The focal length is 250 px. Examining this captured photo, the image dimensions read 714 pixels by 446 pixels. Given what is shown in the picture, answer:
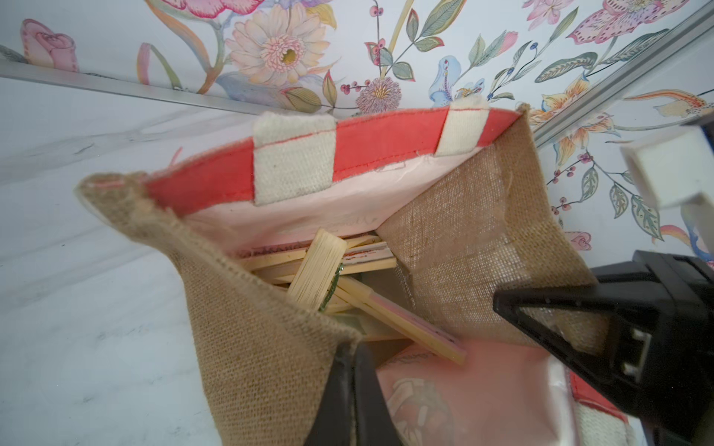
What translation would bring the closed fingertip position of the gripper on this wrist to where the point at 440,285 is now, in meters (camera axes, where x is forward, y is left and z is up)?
(0.137, -0.080, -0.008)

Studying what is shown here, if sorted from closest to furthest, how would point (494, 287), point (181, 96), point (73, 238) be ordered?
point (494, 287) → point (73, 238) → point (181, 96)

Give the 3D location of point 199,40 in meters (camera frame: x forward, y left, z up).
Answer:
(0.329, 0.203, 0.218)

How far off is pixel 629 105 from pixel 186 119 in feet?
2.689

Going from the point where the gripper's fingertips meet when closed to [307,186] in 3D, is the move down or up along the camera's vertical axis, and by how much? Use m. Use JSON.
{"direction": "up", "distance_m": 0.066}

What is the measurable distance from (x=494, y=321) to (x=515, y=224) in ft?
0.258

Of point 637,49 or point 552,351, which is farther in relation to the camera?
point 637,49

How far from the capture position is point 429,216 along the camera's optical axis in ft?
0.740

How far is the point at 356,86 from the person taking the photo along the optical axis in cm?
44.0

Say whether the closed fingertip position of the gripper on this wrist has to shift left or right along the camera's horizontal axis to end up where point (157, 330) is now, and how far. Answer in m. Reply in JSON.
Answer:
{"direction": "left", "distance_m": 0.190}

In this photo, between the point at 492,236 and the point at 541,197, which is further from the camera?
the point at 492,236

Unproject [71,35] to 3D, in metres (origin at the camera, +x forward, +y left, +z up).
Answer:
(0.294, 0.332, 0.202)

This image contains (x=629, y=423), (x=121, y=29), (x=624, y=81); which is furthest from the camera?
(x=624, y=81)

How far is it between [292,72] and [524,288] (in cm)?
40.2

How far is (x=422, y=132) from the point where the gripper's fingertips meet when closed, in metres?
0.114

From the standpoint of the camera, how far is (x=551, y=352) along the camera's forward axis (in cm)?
14.9

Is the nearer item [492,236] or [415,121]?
[415,121]

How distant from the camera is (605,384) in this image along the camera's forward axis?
0.122m

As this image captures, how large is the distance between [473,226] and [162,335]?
11.74 inches

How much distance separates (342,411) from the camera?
0.213 ft

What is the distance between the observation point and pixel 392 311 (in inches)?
10.04

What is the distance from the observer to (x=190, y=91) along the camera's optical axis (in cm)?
38.0

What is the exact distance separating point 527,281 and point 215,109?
0.417 meters

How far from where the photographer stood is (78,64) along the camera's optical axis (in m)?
0.320

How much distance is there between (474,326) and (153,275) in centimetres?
31.6

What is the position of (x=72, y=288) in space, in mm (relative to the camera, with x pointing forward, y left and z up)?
(230, 260, -61)

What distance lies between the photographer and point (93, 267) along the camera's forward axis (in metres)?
0.242
